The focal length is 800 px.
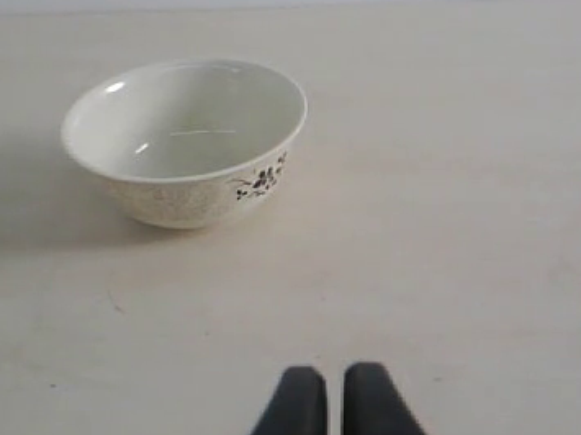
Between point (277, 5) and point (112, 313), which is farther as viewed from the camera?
point (277, 5)

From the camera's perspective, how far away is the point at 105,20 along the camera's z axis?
0.666 meters

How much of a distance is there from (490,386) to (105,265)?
19.7cm

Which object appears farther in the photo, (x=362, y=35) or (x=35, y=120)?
(x=362, y=35)

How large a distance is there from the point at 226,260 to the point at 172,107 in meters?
0.113

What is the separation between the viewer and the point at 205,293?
1.278 feet

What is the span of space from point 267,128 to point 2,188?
0.156 meters

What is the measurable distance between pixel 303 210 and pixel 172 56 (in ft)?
0.733

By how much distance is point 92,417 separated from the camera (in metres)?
0.334

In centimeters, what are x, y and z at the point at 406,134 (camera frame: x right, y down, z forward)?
(7.2, -5.2, 49.8)

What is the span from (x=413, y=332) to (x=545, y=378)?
6.0 centimetres

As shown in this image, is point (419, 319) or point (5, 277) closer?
point (419, 319)

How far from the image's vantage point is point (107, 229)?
1.429 feet

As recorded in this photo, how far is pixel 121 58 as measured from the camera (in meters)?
0.607

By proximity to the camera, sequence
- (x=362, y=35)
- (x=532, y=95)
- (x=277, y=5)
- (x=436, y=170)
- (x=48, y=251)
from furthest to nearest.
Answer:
(x=277, y=5) > (x=362, y=35) > (x=532, y=95) > (x=436, y=170) > (x=48, y=251)

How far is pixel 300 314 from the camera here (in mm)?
374

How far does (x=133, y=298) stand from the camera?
39.0 cm

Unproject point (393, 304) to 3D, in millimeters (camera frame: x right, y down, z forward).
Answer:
(48, 41, 376)

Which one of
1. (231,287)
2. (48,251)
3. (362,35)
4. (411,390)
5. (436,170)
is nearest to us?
(411,390)

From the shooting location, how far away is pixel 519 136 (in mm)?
490

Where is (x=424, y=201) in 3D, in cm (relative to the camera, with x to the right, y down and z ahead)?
(7.4, -0.9, 44.0)

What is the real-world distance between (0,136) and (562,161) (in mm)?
346

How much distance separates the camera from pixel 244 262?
16.00 inches
